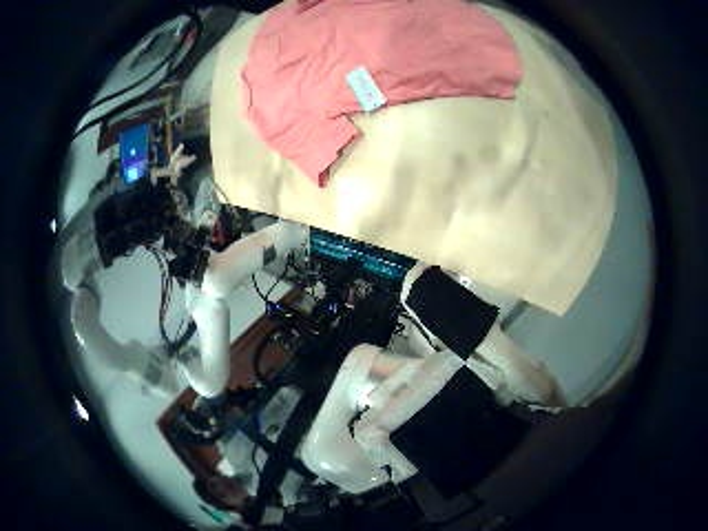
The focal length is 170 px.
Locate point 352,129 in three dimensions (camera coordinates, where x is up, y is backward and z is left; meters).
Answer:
(0.233, -0.248, -0.009)

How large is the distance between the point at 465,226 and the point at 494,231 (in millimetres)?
55

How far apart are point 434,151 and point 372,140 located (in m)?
0.110

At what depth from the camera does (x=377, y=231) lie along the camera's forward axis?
1.146 ft

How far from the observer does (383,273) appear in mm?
458

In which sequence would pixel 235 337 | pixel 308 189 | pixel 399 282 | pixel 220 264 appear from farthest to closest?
pixel 235 337 > pixel 399 282 > pixel 308 189 > pixel 220 264

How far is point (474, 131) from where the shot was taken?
6.79 inches

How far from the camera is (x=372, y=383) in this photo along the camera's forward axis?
0.559ft

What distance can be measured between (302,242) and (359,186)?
10.80 inches

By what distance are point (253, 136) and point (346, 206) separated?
35.6 cm

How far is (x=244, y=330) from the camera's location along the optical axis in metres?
1.398

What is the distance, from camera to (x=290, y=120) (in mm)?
288

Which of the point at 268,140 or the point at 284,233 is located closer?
the point at 268,140

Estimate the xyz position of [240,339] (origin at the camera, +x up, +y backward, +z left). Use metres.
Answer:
(-0.750, -1.323, 1.029)

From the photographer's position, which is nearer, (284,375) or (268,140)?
(268,140)

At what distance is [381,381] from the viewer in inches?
6.66

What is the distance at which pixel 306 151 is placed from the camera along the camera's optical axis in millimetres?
318

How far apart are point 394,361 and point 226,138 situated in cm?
76.8

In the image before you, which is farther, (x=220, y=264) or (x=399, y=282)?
(x=399, y=282)

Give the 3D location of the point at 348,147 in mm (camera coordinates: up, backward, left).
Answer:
(219, -283, -1)

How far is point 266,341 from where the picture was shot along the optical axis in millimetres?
637

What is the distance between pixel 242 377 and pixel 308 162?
5.578 ft

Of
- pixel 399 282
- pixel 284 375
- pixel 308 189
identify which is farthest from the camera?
pixel 284 375
